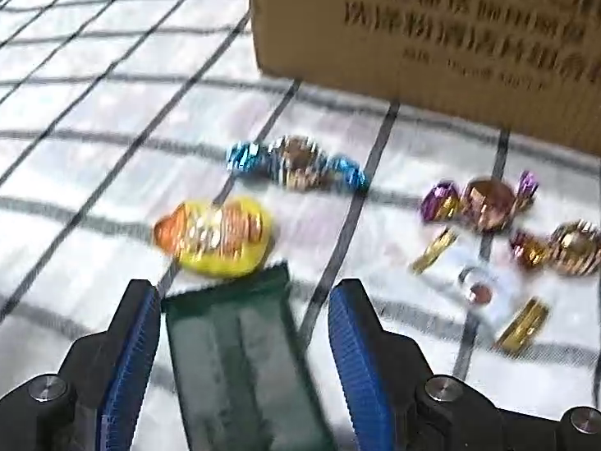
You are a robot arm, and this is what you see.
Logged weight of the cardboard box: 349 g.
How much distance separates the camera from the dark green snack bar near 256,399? 160 mm
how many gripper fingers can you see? Two gripper fingers are visible.
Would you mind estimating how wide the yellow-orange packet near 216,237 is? 31 mm
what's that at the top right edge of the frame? It's a brown cardboard box with printed text on it.
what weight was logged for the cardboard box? The cardboard box was logged at 349 g.
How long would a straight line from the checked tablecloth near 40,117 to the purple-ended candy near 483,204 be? 247 mm
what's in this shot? A gripper over a checked cloth with several wrapped sweets, a dark green packet and part of a cardboard box.
